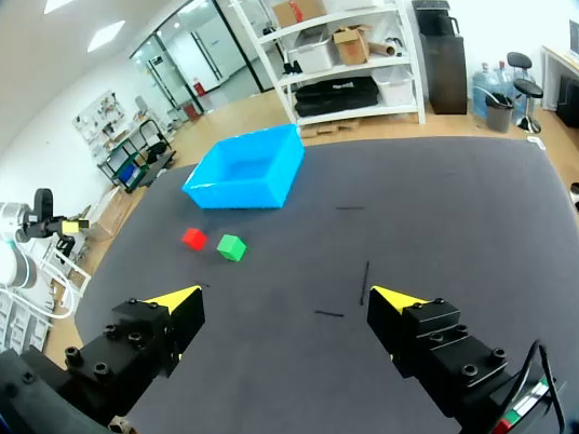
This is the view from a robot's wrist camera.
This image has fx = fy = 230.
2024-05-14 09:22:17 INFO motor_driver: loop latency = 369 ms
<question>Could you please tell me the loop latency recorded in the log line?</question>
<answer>369 ms</answer>
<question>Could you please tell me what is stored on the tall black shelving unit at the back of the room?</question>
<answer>The shelving unit is actually white, and it holds boxes, bins and a black bag-like item.</answer>
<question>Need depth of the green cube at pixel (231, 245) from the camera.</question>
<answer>35.5 cm</answer>
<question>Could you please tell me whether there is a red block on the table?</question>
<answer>Yes, there is a red block on the table.</answer>
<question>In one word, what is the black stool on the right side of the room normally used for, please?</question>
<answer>Sitting</answer>
